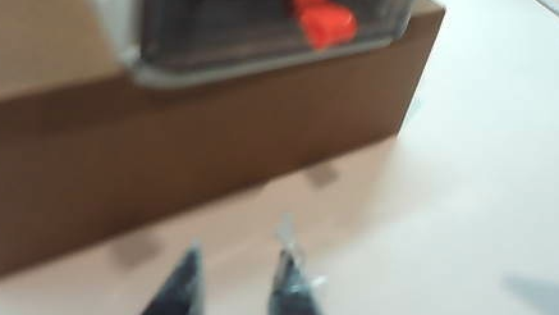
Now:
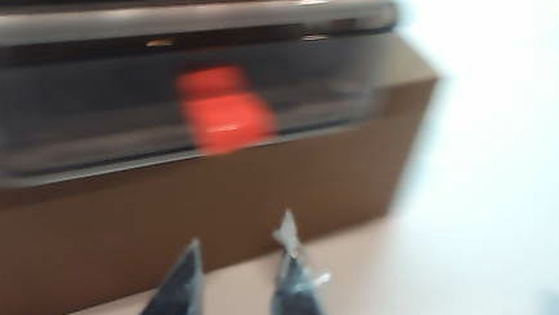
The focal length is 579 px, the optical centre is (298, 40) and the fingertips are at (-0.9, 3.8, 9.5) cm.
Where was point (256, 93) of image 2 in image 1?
[344, 6]
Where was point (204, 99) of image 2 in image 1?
[311, 9]
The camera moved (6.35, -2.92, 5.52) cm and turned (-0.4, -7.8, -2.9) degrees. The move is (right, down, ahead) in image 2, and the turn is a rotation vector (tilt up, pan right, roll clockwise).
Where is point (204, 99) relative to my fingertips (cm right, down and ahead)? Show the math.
In image 1: (311, 9)
Lens distortion: small
With the camera's turn undone = (311, 9) rotated by (0.4, 7.8, 2.9) degrees = (392, 7)
Shift in x = 392 − 204 = 188 px
Pixels from centre = 392 − 298 = 94 px
Depth = (focal length × move right − pixels from centre × move ahead) ÷ shift = (579 × 6.35 − 94 × 5.52) ÷ 188 = (3676.65 − 518.88) ÷ 188 = 3157.77 ÷ 188 = 16.8 cm
Right of the camera = (x − centre x) × depth ÷ focal length = (204 − 298) × 16.8 ÷ 579 = -2.7 cm
Down from the camera = (y − centre y) × depth ÷ focal length = (99 − 40) × 16.8 ÷ 579 = 1.7 cm
From the fingertips = (right, down, depth) − fingertips = (-2.7, 1.7, 16.8) − (-0.9, 3.8, 9.5) = (-1.8, -2.1, 7.3) cm
Between the fingers? no
